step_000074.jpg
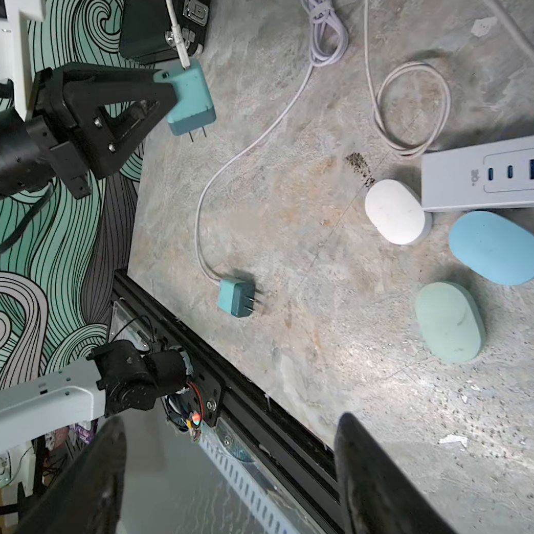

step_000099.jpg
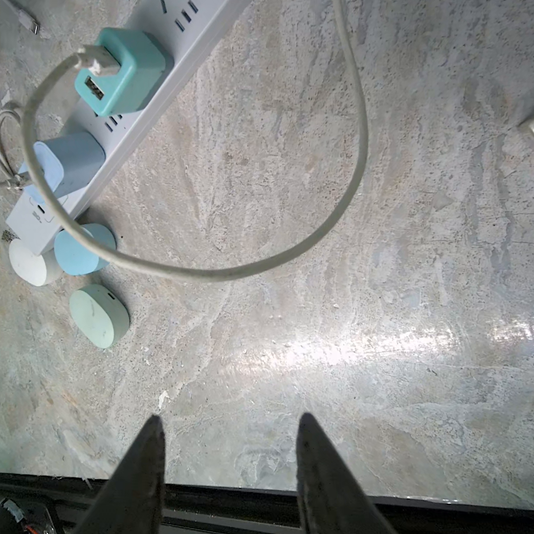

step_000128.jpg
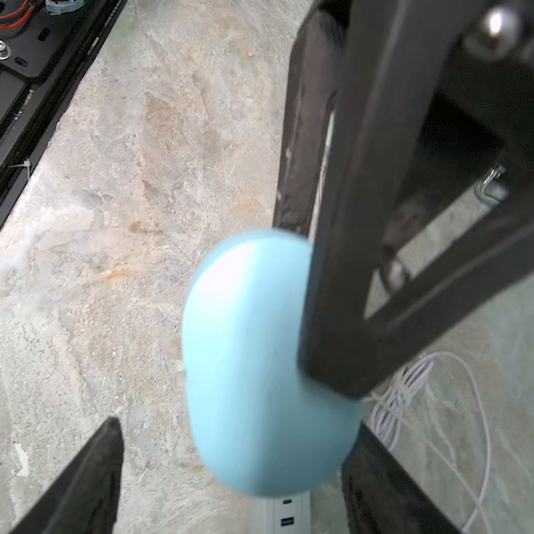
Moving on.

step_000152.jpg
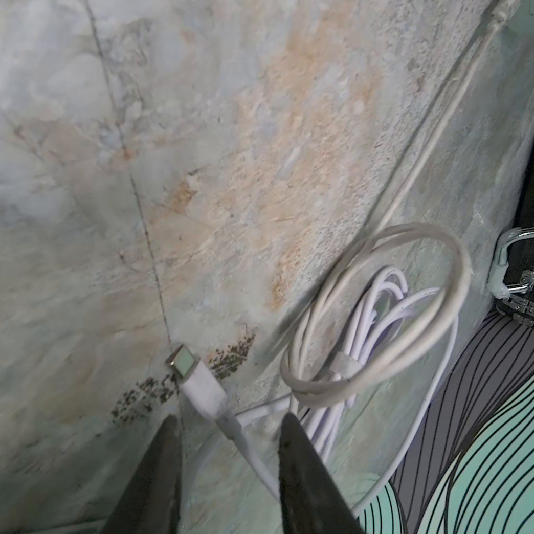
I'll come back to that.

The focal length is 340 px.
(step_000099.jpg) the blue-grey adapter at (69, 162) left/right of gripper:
left
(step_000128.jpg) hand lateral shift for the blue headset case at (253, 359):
6 mm to the right
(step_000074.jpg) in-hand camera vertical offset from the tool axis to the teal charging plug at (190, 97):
57 mm up
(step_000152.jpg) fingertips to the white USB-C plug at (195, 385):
23 mm
